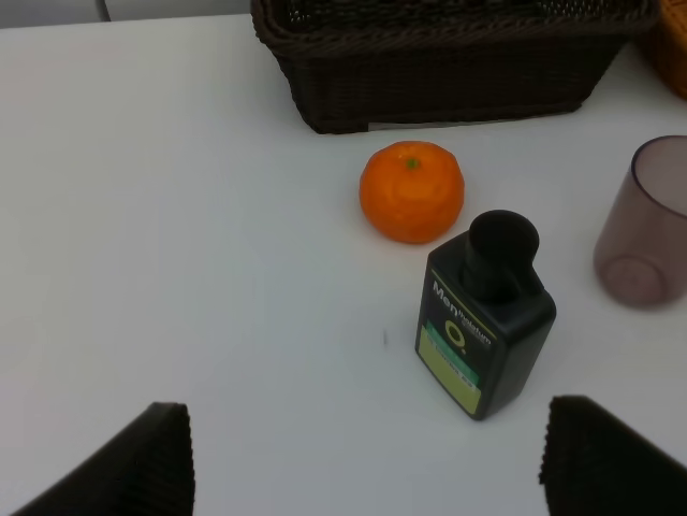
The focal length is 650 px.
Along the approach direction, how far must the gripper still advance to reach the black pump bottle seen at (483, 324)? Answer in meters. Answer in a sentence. To be level with the black pump bottle seen at (483, 324), the gripper must still advance 0.179 meters.
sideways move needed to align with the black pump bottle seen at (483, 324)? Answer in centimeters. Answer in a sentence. In the left-right direction, the black pump bottle seen at (483, 324) is displaced from the claw by 6.3 centimeters to the right.
